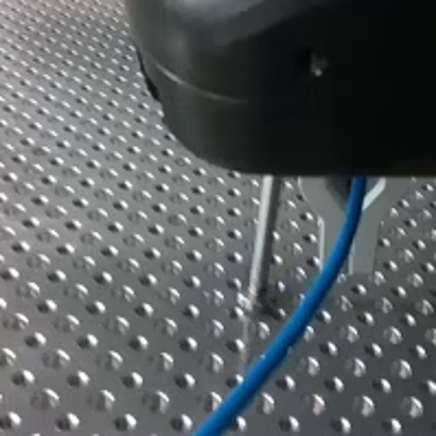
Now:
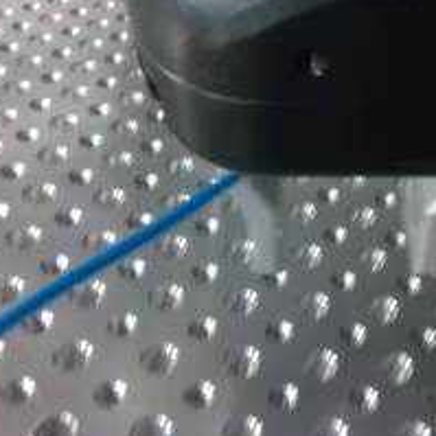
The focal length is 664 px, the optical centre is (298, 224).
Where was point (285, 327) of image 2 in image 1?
out of view
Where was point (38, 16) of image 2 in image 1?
[73, 258]
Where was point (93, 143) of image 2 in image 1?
[130, 423]
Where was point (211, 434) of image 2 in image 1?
out of view
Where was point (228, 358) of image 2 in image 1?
out of view
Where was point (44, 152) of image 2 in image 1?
out of view
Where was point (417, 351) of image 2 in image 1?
out of view
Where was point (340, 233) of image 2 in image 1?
out of view
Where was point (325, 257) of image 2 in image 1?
out of view
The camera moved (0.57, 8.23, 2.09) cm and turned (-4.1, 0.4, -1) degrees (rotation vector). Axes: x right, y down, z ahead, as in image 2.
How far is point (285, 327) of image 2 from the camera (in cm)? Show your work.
Match in image 1: out of view, so can't triangulate
Depth ≈ 17.6 cm
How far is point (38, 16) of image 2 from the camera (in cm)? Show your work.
Match in image 1: (73, 258)
Lens distortion: small
Corrected for the turn = (73, 258) rotated by (4.1, -0.4, 1) degrees = (68, 207)
Parallax in y = 207 − 16 = 191 px
Pixels from centre = 207 − 224 = -17 px
Depth = (focal length × move down − pixels from centre × move ahead) / parallax = (664 × 8.23 − (-17) × 2.09) / 191 = (5464.72 − (-35.53)) / 191 = 5500.25 / 191 = 28.8 cm
